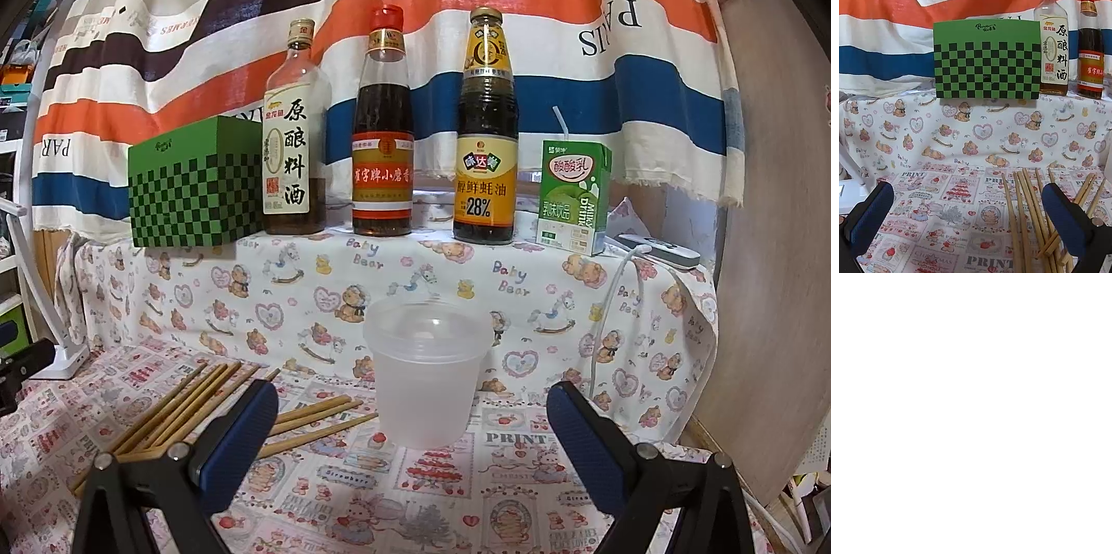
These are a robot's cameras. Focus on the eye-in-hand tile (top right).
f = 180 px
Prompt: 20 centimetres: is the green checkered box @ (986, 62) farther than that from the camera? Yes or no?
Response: yes

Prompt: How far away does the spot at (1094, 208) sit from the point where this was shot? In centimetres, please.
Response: Somewhere near 21.4 centimetres.

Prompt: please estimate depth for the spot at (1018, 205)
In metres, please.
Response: 0.242 metres or so.

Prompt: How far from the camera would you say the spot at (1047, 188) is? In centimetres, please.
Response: About 9.7 centimetres.

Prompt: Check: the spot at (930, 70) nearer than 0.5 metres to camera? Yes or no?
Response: yes

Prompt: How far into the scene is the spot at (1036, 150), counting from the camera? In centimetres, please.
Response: 32.8 centimetres or so.

